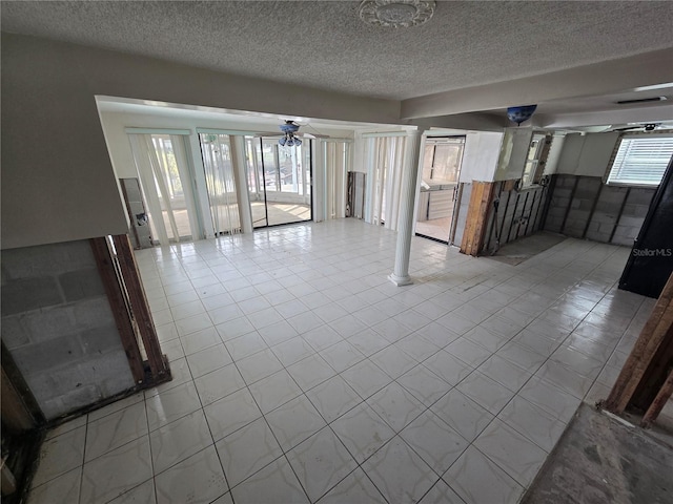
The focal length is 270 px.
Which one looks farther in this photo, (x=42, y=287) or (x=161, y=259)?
(x=161, y=259)

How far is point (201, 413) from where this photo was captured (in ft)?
6.58

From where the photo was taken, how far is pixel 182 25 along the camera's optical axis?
3.85 feet

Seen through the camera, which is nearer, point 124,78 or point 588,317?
point 124,78

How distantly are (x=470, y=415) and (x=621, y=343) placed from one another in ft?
7.06

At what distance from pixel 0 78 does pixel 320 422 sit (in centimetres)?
262

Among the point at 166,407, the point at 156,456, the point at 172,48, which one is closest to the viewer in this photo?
the point at 172,48

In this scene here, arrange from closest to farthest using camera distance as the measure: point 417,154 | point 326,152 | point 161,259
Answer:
point 417,154
point 161,259
point 326,152

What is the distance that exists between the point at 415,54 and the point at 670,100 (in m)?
3.41

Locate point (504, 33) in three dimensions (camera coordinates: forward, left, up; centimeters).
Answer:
(121, -75, 98)

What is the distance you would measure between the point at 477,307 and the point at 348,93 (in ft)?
9.43

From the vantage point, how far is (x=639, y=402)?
2070mm

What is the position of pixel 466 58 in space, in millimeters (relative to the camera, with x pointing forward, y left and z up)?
(1541, -743, 1110)

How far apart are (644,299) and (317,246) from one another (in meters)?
4.96

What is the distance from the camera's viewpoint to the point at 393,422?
1.95m

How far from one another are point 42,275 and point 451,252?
5401 mm

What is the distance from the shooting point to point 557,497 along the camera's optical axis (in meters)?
1.55

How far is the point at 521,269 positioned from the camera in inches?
180

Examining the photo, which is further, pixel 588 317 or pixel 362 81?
pixel 588 317

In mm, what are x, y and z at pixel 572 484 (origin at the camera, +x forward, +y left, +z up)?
(1619, -1419, -1400)

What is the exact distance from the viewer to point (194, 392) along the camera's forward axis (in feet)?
7.13

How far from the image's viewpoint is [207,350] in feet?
8.59

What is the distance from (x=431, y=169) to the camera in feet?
26.6
